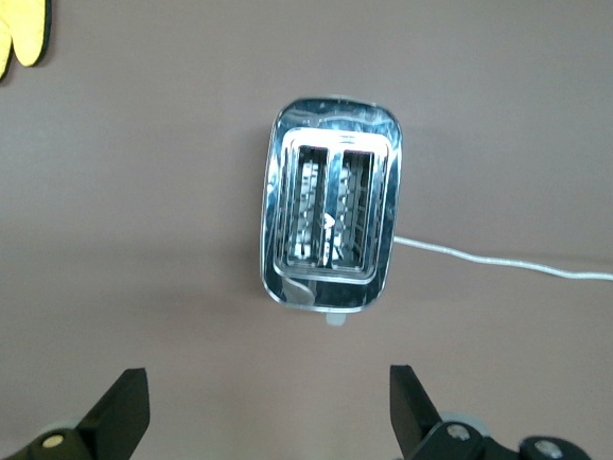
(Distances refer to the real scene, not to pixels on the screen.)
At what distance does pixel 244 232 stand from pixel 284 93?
8.92 inches

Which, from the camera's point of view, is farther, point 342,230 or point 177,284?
point 177,284

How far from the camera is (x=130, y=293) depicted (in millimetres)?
663

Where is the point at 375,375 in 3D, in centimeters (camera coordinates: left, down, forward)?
(-11.5, 24.2, 68.6)

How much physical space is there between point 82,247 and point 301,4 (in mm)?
517

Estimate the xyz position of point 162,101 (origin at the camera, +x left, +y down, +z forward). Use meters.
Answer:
(0.225, -0.201, 0.631)

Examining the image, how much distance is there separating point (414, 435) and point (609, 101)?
73.0 centimetres

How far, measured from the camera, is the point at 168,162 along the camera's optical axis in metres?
0.64

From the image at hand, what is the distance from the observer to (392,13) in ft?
2.04

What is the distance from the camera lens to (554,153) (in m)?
0.65

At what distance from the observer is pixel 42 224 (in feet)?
2.12

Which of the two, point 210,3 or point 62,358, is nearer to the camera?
point 210,3

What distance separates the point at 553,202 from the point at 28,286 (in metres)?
0.86

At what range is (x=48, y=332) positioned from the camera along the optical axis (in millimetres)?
667

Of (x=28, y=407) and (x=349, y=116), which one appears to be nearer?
(x=349, y=116)

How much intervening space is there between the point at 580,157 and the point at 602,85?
11.4 cm

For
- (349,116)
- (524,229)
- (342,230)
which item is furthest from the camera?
(524,229)

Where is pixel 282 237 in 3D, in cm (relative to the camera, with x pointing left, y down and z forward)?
(2.8, 0.9, 47.9)

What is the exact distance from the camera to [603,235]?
0.67 metres

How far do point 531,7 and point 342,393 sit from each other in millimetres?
679

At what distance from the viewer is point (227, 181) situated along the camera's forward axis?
2.121 ft

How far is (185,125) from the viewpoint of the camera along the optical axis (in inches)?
25.02

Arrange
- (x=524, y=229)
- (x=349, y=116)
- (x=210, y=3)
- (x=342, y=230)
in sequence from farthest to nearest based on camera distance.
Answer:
(x=524, y=229) > (x=210, y=3) > (x=342, y=230) > (x=349, y=116)
